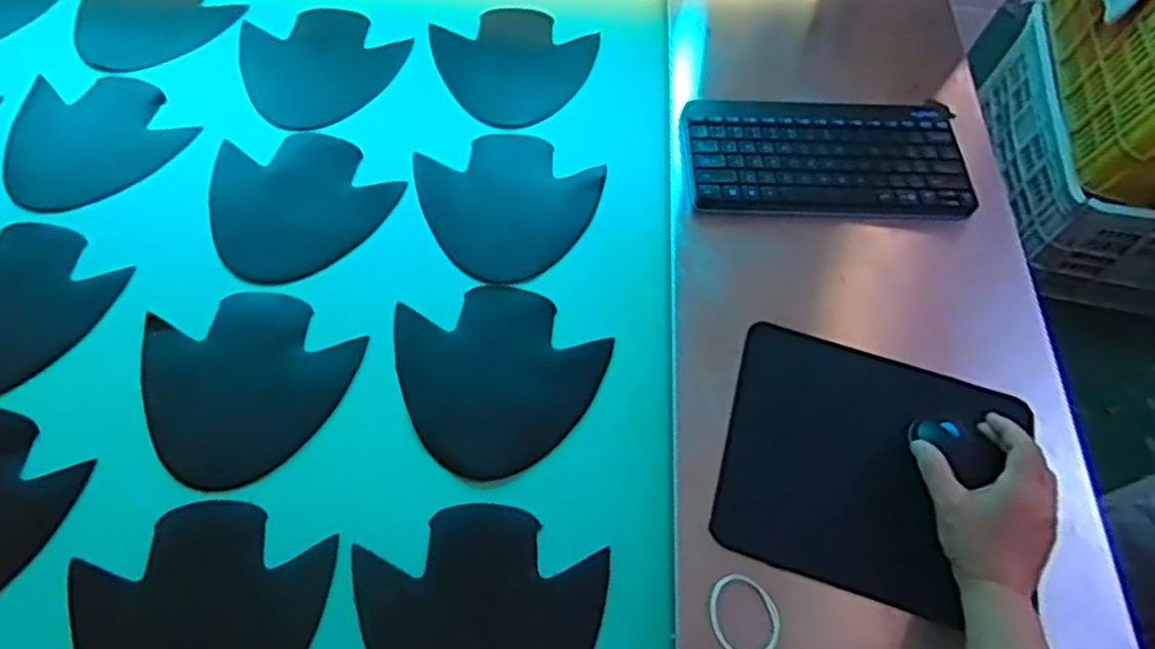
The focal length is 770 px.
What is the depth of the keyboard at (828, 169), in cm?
81.7
